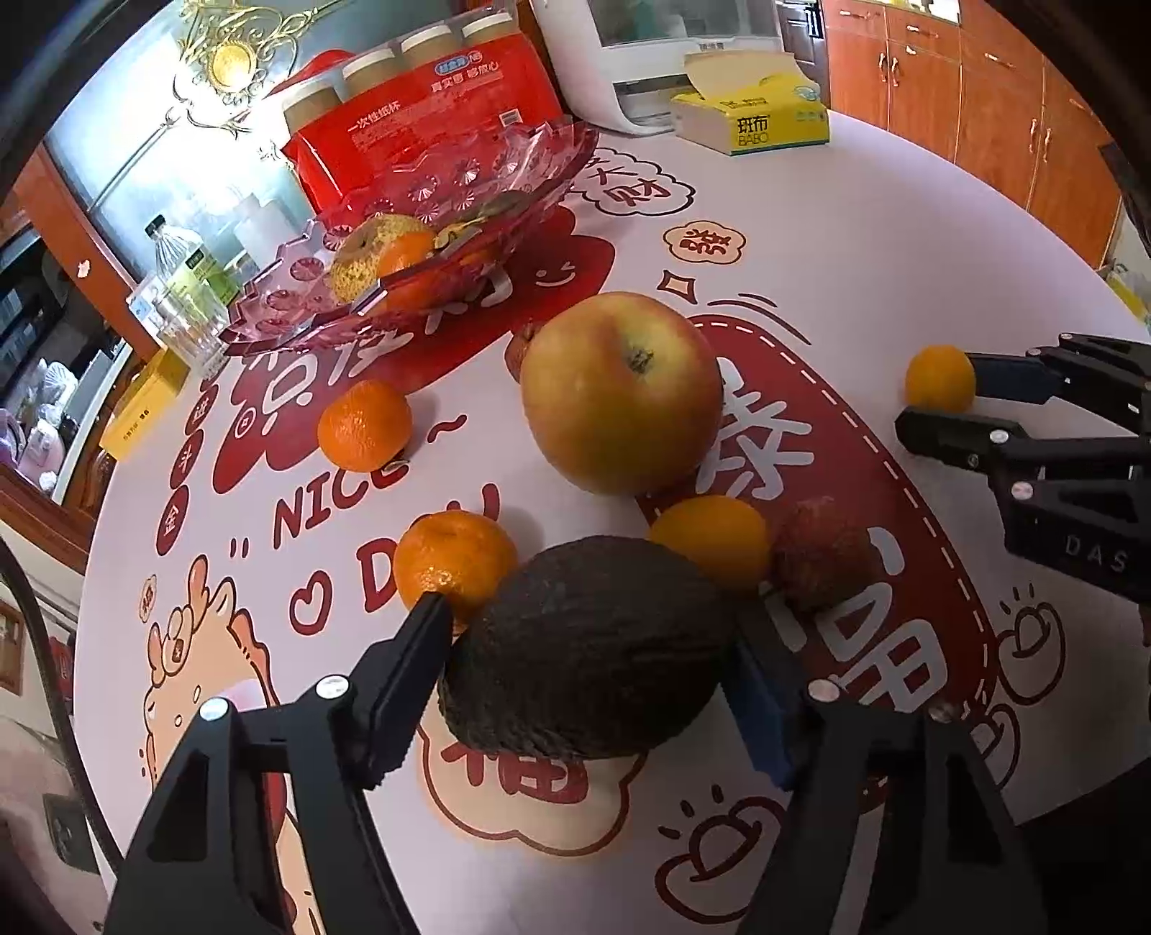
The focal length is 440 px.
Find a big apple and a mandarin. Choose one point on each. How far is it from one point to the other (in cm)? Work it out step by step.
Big apple: pixel (623, 400), depth ~ 11.8 cm
Mandarin: pixel (454, 562), depth ~ 12.6 cm
Difference in the image plane ~ 6.6 cm
Depth difference = 12.6 - 11.8 = 0.8 cm
Straight-line distance = sqrt(difference in the image plane**2 + depth difference**2) = sqrt(6.6**2 + 0.8**2) = 6.6 cm
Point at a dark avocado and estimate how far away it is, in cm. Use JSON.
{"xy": [590, 648], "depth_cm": 8.7}
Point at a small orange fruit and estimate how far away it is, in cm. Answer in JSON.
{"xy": [709, 540], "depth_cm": 11.6}
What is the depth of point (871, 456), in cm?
13.9
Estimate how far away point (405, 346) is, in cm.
24.5
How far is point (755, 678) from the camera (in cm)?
7.7
